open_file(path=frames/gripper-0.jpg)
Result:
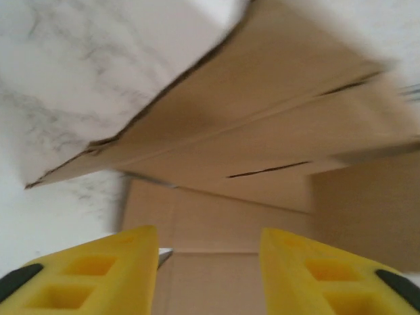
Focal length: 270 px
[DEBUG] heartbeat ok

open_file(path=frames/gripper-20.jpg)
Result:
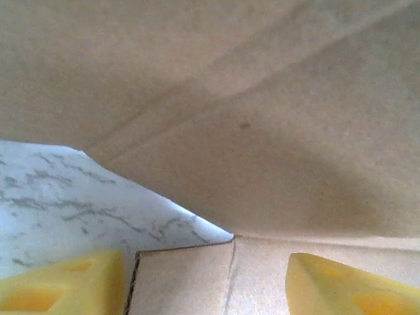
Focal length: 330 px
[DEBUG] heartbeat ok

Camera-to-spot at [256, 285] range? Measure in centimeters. 12.9 centimetres
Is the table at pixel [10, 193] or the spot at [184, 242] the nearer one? the table at pixel [10, 193]
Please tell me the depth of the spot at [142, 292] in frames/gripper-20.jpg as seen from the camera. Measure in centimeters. 10.0 centimetres
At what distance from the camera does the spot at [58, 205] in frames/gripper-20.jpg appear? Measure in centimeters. 8.6 centimetres
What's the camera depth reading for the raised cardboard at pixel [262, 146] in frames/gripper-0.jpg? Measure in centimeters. 11.8 centimetres
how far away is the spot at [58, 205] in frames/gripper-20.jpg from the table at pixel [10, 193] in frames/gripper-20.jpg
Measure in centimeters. 1.2 centimetres
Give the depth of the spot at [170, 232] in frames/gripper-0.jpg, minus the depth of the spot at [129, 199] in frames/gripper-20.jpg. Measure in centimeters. 10.2 centimetres
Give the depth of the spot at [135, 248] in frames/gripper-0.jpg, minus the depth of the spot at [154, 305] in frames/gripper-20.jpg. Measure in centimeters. -2.9 centimetres
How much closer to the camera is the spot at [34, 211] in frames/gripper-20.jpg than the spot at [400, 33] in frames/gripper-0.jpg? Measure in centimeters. 38.9 centimetres
